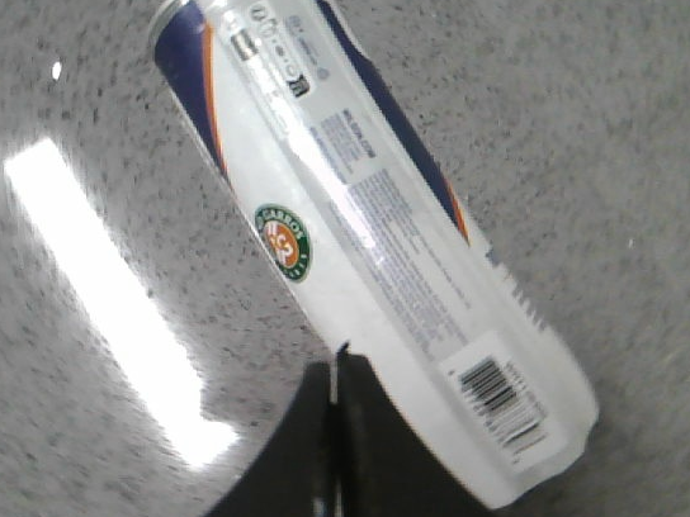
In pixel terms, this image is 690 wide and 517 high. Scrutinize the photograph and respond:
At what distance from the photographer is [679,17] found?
31.4cm

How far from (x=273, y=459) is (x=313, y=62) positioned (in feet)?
0.527

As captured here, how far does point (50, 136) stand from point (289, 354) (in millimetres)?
144

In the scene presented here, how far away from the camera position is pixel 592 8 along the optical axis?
310mm

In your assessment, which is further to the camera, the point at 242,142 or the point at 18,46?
the point at 18,46

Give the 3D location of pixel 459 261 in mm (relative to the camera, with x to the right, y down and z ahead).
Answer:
(39, 1, 212)

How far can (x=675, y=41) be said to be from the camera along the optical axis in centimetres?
31.2

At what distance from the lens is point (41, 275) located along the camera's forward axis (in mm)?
267

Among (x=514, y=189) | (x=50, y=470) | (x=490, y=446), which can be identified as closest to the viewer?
(x=490, y=446)

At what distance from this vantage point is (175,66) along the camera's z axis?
219 millimetres

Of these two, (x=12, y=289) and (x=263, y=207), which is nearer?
(x=263, y=207)

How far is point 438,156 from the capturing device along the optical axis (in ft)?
0.958

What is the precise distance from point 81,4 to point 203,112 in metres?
0.115

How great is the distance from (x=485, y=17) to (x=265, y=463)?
276mm

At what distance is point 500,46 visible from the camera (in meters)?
0.302

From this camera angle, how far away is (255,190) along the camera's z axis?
216mm

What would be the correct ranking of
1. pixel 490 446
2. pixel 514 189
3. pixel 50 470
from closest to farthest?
1. pixel 490 446
2. pixel 50 470
3. pixel 514 189

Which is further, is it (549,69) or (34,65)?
(549,69)

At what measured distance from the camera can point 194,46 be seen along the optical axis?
212 millimetres

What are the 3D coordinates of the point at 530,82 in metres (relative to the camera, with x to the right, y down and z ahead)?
(0.089, -0.085, 0.302)

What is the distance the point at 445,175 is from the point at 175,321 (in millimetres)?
139

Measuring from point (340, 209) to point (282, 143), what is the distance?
0.030 m

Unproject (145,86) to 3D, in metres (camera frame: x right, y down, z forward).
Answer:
(-0.091, -0.078, 0.281)
